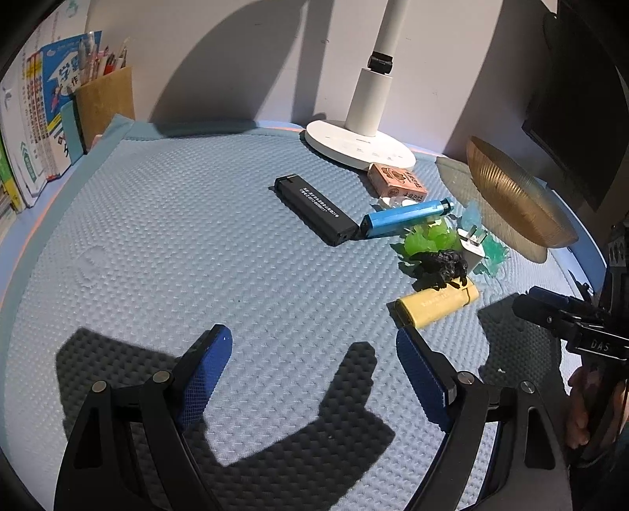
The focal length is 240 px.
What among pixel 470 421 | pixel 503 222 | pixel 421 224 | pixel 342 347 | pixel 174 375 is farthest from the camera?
pixel 503 222

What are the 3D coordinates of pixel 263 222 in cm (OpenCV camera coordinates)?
(-3.6, -3.0, 17.8)

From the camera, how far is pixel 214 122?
0.301 meters

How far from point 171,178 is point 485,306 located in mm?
306

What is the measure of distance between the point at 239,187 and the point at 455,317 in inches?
8.13

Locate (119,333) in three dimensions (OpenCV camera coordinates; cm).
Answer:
(-11.0, 4.1, 10.1)

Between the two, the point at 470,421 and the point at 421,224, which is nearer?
the point at 470,421

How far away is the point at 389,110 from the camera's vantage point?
0.349 meters

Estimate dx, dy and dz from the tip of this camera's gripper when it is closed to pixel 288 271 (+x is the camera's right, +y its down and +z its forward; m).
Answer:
(-0.015, -0.029, 0.023)

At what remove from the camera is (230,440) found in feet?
0.278

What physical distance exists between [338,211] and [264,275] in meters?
0.078

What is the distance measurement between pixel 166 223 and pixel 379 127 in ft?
1.255

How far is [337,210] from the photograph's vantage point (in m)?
0.183

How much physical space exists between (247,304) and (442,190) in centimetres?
29.3

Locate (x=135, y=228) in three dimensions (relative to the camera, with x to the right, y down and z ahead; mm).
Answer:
(-135, -26, 148)

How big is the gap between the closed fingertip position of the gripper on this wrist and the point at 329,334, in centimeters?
1.1

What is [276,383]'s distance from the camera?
108 millimetres

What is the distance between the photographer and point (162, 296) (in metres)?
0.123

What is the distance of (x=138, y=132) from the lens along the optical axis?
0.228 metres

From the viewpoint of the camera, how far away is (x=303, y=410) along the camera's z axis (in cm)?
10.2

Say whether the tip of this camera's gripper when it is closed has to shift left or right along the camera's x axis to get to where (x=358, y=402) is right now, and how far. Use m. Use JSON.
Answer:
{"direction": "right", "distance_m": 0.024}

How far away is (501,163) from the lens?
365 millimetres

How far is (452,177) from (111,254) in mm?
434

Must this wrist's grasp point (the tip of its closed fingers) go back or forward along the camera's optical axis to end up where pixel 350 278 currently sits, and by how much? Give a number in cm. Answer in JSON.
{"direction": "forward", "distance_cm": 2.9}

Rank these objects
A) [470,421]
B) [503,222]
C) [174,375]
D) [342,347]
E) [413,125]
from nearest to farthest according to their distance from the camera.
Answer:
[470,421] → [174,375] → [342,347] → [503,222] → [413,125]

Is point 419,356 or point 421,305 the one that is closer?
point 419,356

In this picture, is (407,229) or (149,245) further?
(407,229)
